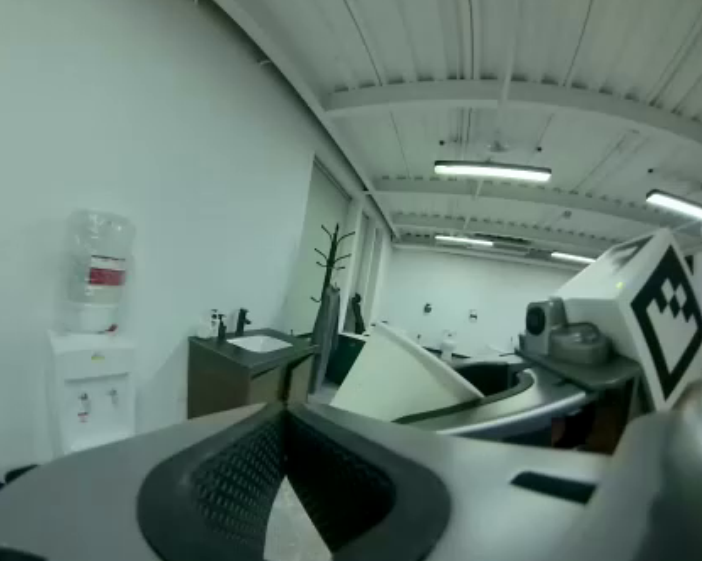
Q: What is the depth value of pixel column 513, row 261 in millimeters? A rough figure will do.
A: Roughly 5051 mm.
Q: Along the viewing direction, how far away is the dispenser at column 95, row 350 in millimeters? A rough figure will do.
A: Roughly 552 mm.
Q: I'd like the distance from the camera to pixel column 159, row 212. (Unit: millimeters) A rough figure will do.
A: Roughly 974 mm.
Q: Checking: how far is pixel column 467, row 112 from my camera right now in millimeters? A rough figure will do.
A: Roughly 2076 mm.
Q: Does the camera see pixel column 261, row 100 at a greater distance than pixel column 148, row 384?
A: Yes.
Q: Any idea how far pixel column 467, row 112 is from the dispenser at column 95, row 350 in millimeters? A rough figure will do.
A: Roughly 2998 mm.
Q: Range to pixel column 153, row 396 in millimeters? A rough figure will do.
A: Roughly 1022 mm.
